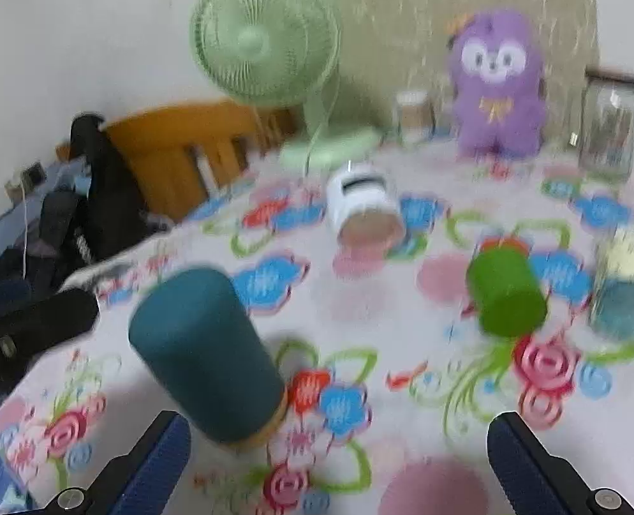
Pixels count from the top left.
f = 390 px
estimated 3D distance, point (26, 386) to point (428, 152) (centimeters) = 60.8
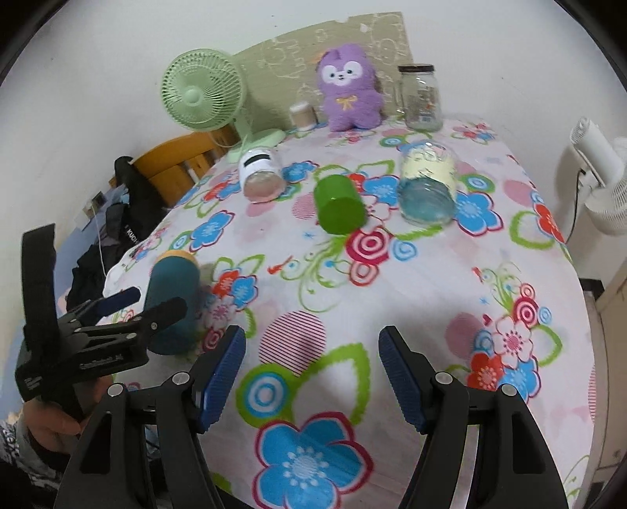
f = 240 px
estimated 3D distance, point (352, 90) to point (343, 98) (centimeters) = 2.8
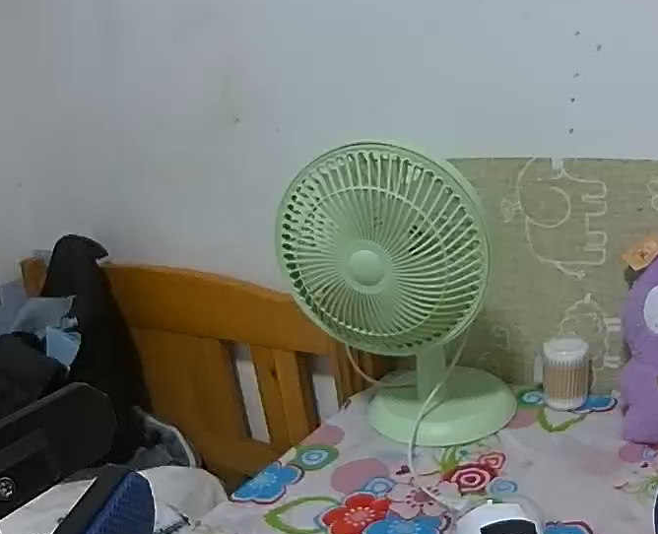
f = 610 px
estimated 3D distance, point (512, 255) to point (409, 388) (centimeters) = 20.6
